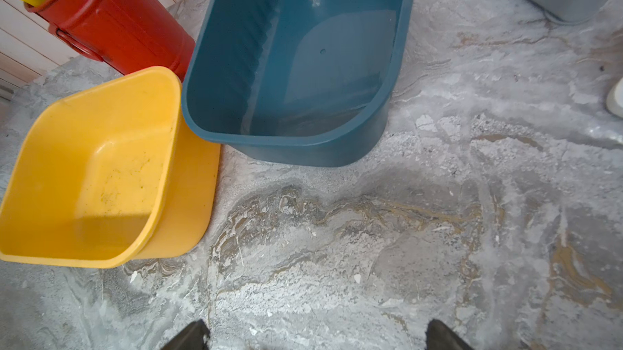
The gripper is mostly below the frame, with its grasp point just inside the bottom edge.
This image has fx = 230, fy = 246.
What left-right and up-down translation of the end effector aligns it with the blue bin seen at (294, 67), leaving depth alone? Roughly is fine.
Left by 0.03 m and up by 0.10 m
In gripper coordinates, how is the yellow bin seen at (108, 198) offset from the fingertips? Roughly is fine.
Left by 0.27 m, down by 0.04 m and forward by 0.20 m
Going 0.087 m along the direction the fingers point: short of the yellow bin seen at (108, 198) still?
Yep
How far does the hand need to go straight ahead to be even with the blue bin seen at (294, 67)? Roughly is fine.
0.21 m
